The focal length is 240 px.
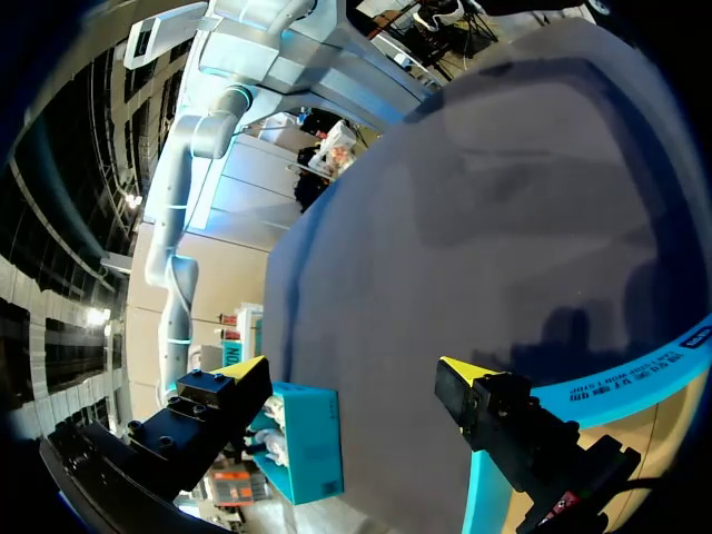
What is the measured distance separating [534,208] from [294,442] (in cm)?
61.3

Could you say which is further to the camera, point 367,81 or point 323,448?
point 367,81

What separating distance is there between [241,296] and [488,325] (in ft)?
7.61

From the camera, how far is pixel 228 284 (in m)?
2.11

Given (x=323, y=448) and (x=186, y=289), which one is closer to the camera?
(x=323, y=448)

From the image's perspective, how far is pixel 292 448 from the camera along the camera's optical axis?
0.39 meters

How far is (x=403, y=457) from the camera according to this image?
324mm

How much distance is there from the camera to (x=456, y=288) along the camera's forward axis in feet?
1.10

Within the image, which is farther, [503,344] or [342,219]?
[342,219]

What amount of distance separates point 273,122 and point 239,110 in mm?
2865

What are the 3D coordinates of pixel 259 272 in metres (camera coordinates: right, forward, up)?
(-0.979, 2.319, 0.007)

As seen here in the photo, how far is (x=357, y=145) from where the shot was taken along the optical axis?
7.676 ft

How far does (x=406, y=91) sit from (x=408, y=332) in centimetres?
88.7

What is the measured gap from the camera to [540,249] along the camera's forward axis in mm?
237

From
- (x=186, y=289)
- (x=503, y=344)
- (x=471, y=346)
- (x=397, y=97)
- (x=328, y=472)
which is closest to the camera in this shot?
(x=503, y=344)

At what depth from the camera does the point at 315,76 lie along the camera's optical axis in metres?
0.56

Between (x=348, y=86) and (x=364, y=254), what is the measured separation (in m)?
0.62

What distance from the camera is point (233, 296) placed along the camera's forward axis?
212.7 centimetres

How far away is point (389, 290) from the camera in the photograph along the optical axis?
0.45 m

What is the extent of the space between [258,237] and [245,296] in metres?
0.64

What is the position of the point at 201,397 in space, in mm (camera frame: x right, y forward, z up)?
(-54, 62, -44)

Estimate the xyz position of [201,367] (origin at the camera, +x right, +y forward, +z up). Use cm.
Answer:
(-121.5, 148.6, -76.0)

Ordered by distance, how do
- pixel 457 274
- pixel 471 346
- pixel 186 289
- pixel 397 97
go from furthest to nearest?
pixel 397 97, pixel 186 289, pixel 457 274, pixel 471 346
